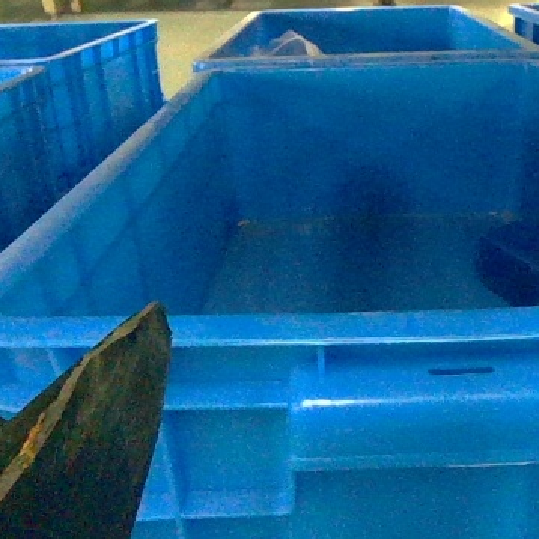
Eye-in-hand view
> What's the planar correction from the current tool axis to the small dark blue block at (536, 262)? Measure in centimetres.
11.7 centimetres to the right, 19.2 centimetres down.
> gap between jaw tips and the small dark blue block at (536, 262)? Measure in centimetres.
35.1 centimetres.
